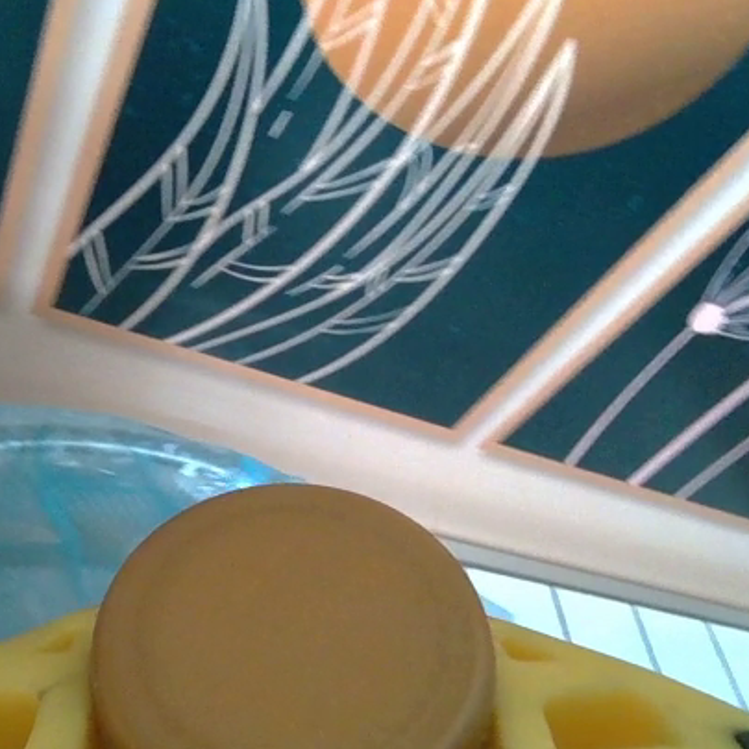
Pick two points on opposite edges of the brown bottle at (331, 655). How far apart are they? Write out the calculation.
True size: about 3.9 cm
Opposite edges: (93, 655), (492, 655)
Apparent size = 492 - 93 = 399 px
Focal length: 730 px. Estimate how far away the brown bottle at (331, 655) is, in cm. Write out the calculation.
Depth = focal length * true size / apparent size = 730 * 3.9 / 399 = 7.1 cm
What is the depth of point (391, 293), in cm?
46.1
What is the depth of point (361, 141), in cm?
38.4
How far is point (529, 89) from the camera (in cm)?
36.4
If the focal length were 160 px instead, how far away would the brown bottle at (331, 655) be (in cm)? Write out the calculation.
Depth = focal length * true size / apparent size = 160 * 3.9 / 399 = 1.6 cm
